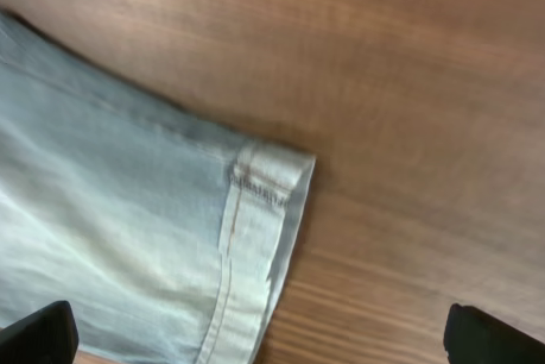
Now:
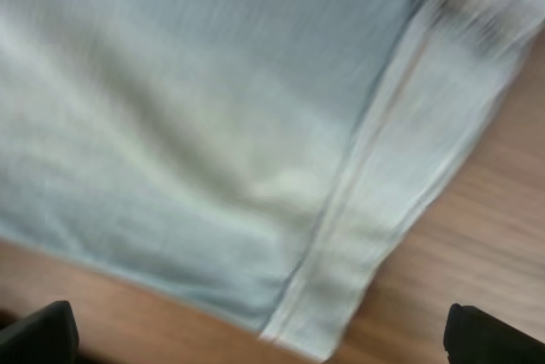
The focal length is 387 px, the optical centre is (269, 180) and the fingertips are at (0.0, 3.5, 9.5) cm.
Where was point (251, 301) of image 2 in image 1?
out of view
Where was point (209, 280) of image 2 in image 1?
[147, 351]
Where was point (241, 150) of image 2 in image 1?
[156, 260]
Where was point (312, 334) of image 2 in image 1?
out of view
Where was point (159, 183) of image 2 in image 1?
[108, 284]
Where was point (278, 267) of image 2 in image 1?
[191, 338]
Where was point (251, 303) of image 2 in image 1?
out of view
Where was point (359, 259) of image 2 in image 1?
[245, 329]
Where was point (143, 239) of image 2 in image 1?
[101, 323]
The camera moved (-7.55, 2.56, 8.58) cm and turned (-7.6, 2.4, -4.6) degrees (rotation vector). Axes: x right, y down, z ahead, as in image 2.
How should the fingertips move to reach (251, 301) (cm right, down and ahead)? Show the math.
Match in image 1: out of view, so can't triangulate
Depth by eye ≈ 18.9 cm
Right of the camera = (x - centre x) · depth / focal length = (251 - 269) · 18.9 / 387 = -0.9 cm
Down from the camera = (y - centre y) · depth / focal length = (301 - 180) · 18.9 / 387 = 5.9 cm
Offset = (right, down, depth) - fingertips = (-0.9, 5.9, 18.9) - (0.0, 3.5, 9.5) = (-0.9, 2.4, 9.4) cm
Is that point where the fingertips would close? no
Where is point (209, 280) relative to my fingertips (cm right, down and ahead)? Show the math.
Match in image 1: (147, 351)
Lens distortion: small
With the camera's turn undone = (147, 351) rotated by (7.6, -2.4, 4.6) degrees = (124, 284)
Shift in x = 124 - 209 = -85 px
Pixels from centre = 124 - 269 = -145 px
Depth = (focal length · move right - pixels from centre · move ahead) / shift = (387 · (-7.55) - (-145) · 8.58) / (-85) = (-2921.85 - (-1244.1)) / (-85) = -1677.75 / (-85) = 19.7 cm
Right of the camera = (x - centre x) · depth / focal length = (209 - 269) · 19.7 / 387 = -3.1 cm
Down from the camera = (y - centre y) · depth / focal length = (280 - 180) · 19.7 / 387 = 5.1 cm
Offset = (right, down, depth) - fingertips = (-3.1, 5.1, 19.7) - (0.0, 3.5, 9.5) = (-3.1, 1.6, 10.2) cm
Is that point where the fingertips would close? no
